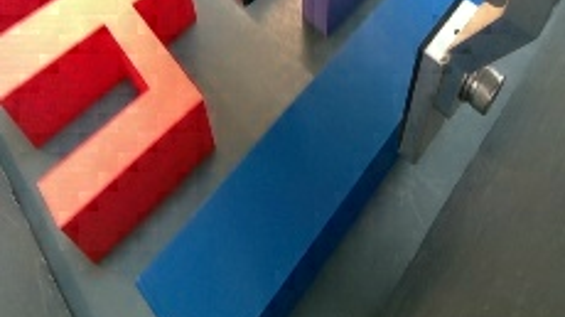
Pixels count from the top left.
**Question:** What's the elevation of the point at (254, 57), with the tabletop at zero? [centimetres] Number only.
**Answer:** 0.0

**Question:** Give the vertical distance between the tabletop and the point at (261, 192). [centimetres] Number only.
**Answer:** 3.6

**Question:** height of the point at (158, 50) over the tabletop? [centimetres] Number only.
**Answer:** 3.0

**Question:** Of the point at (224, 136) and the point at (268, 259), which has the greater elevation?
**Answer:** point at (268, 259)

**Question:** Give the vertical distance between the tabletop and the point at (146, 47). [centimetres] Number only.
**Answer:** 3.0

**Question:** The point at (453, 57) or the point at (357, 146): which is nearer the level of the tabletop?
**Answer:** point at (357, 146)

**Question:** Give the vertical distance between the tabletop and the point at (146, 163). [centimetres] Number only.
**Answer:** 2.4

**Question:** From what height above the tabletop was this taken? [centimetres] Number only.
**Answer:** 16.4

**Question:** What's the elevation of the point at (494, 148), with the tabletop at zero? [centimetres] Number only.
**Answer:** 1.7

